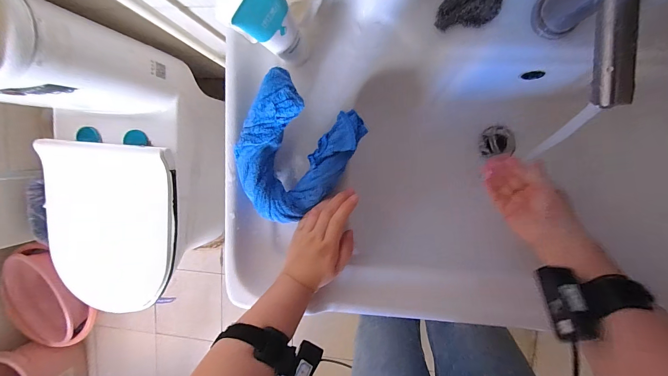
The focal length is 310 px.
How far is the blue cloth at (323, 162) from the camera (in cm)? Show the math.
Opposite edges: (342, 111), (280, 223)
Real span ≈ 16.3 cm
Span in the image = sqrt((342 - 280)^2 + (223 - 111)^2) = 128 px
Depth = focal length * real span / span in the image = 310 * 16.3 / 128 = 39.5 cm
